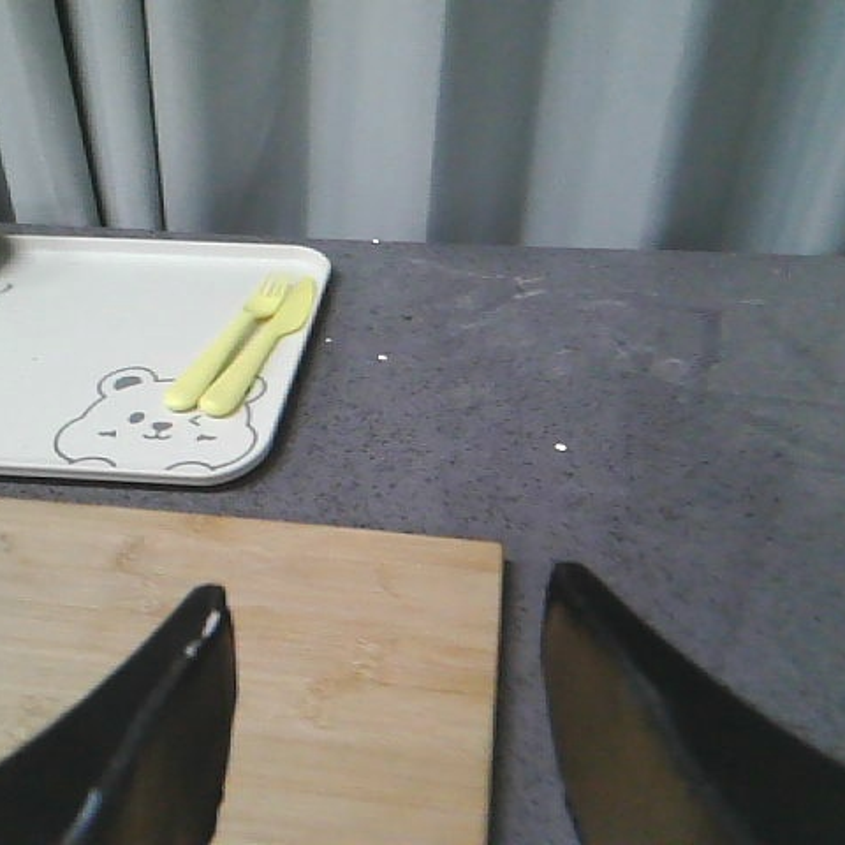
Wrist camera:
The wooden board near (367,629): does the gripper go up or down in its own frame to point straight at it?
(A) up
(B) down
B
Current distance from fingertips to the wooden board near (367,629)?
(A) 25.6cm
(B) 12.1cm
A
